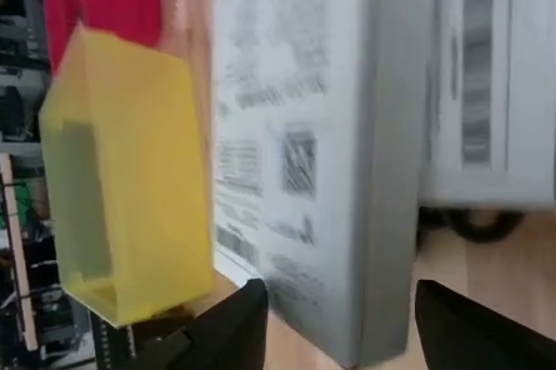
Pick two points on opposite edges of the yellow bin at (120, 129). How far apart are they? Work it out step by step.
True size ≈ 17.7 cm
Edges: (107, 34), (145, 318)
Apparent size = √((145 - 107)² + (318 - 34)²) = 287 px
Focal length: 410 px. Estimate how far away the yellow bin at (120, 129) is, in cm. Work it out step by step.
Distance = focal length · true size / apparent size = 410 · 17.7 / 287 = 25.3 cm
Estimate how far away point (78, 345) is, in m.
2.804
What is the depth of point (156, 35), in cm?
31.3
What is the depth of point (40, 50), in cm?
314.0
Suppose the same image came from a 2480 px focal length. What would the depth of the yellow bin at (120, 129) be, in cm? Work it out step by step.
Distance = focal length · true size / apparent size = 2480 · 17.7 / 287 = 152.9 cm
